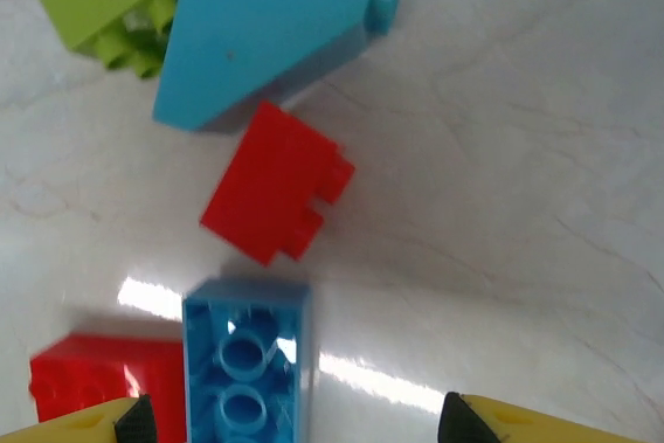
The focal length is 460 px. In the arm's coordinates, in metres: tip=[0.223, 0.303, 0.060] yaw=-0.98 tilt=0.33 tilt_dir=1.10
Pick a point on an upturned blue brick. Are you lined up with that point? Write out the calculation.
Upturned blue brick: pixel (246, 397)
Going straight down, the gripper lands at: (317, 351)
Gap right in the picture ≈ -0.019 m
Gap up in the picture ≈ -0.012 m
Picture right, in the arm's axes = (cos(yaw), sin(yaw)) = (cos(-0.98), sin(-0.98)) = (0.557, -0.830)
Picture up, in the arm's axes = (-sin(yaw), cos(yaw)) = (0.830, 0.557)
Move = gap right × picture right + gap up × picture up = -0.019 × (0.557, -0.830) + (-0.012) × (0.830, 0.557) = (-0.021, 0.009) m
New position = tip + move = (0.223, 0.303) + (-0.021, 0.009) = (0.202, 0.312) m
Length of the move = √((-0.021)² + 0.009²) = 0.023 m
Lined up (within 0.02 m)? 0.023 ≥ 0.02, so no
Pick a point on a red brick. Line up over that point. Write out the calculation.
Red brick: pixel (271, 195)
Going straight down, the gripper lands at: (317, 351)
Gap right in the picture ≈ -0.007 m
Gap up in the picture ≈ 0.044 m
Picture right, in the arm's axes = (cos(yaw), sin(yaw)) = (cos(-0.98), sin(-0.98)) = (0.557, -0.830)
Picture up, in the arm's axes = (-sin(yaw), cos(yaw)) = (0.830, 0.557)
Move = gap right × picture right + gap up × picture up = -0.007 × (0.557, -0.830) + 0.044 × (0.830, 0.557) = (0.033, 0.030) m
New position = tip + move = (0.223, 0.303) + (0.033, 0.030) = (0.256, 0.333) m
Length of the move = √(0.033² + 0.030²) = 0.045 m
Lined up before moving (within 0.02 m)? 0.045 ≥ 0.02, so no
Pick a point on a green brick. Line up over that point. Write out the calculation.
Green brick: pixel (115, 6)
Going straight down, the gripper lands at: (317, 351)
Gap right in the picture ≈ -0.040 m
Gap up in the picture ≈ 0.086 m
Picture right, in the arm's axes = (cos(yaw), sin(yaw)) = (cos(-0.98), sin(-0.98)) = (0.557, -0.830)
Picture up, in the arm's axes = (-sin(yaw), cos(yaw)) = (0.830, 0.557)
Move = gap right × picture right + gap up × picture up = -0.040 × (0.557, -0.830) + 0.086 × (0.830, 0.557) = (0.049, 0.081) m
New position = tip + move = (0.223, 0.303) + (0.049, 0.081) = (0.272, 0.384) m
Length of the move = √(0.049² + 0.081²) = 0.095 m
Lined up before moving (within 0.02 m)? 0.095 ≥ 0.02, so no
